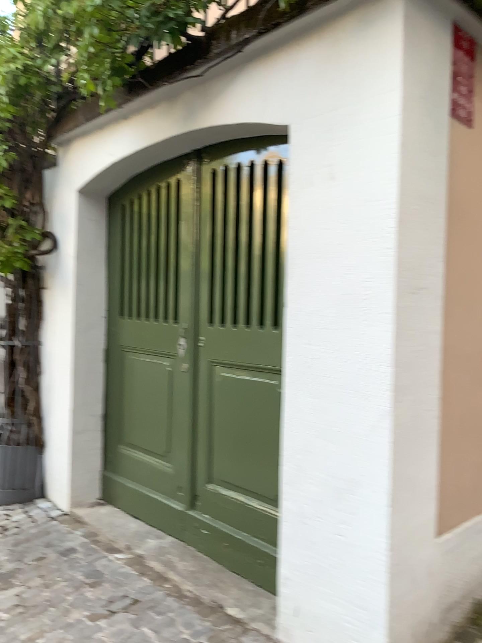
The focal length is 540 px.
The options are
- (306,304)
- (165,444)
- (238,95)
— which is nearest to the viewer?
(306,304)

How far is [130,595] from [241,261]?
4.85 feet

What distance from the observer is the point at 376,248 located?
161 centimetres

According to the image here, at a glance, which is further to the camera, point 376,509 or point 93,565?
point 93,565

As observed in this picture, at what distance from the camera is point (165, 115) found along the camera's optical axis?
8.22 feet

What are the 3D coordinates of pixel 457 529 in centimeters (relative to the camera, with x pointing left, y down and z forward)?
(-71, 71, 177)

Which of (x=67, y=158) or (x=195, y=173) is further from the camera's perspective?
(x=67, y=158)

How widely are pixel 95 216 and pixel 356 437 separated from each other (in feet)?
7.03

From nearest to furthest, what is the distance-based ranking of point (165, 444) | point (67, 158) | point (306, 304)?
point (306, 304)
point (165, 444)
point (67, 158)

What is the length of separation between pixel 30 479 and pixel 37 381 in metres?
0.60

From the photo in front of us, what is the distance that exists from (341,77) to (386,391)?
1002mm

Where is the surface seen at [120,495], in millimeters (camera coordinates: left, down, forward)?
(693, 1045, 3111)

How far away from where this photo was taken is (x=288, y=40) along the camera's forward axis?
188 cm

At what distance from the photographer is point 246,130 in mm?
2113

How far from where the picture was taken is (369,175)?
163 centimetres

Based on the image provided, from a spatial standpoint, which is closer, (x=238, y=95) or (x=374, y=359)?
(x=374, y=359)

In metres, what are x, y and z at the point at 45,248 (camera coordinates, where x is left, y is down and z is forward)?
(1.23, -0.42, 3.40)

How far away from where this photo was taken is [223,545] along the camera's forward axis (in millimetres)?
2432

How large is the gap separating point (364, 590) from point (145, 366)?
1.72 m

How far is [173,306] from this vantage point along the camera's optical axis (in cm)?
278

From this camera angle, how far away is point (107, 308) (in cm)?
324

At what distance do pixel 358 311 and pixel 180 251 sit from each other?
1.30 meters

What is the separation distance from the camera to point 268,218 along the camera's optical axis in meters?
2.26
